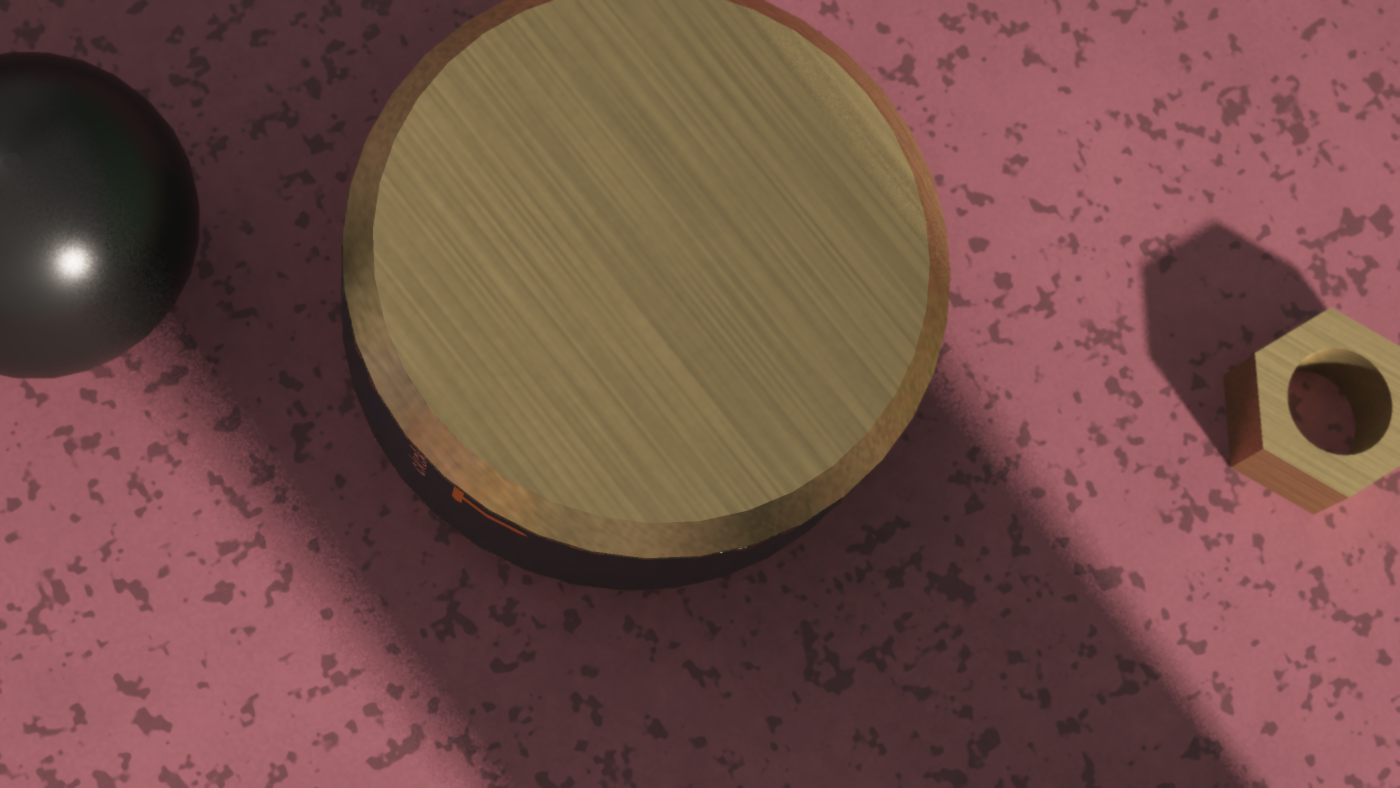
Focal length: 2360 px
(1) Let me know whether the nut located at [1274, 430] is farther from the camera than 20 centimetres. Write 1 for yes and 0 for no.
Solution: 1
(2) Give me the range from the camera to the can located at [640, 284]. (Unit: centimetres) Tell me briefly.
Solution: 32.1 centimetres, roughly.
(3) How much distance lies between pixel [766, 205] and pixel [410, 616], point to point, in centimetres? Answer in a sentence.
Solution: My estimate is 7.9 centimetres.
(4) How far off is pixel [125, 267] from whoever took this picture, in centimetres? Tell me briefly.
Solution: Approximately 31.0 centimetres.
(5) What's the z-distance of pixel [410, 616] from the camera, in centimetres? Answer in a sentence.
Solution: Pixel [410, 616] sits about 34.0 centimetres away.
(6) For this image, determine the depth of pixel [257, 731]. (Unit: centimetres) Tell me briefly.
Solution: 33.3 centimetres or so.
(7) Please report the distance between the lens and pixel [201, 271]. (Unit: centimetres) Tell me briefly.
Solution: Close to 34.8 centimetres.
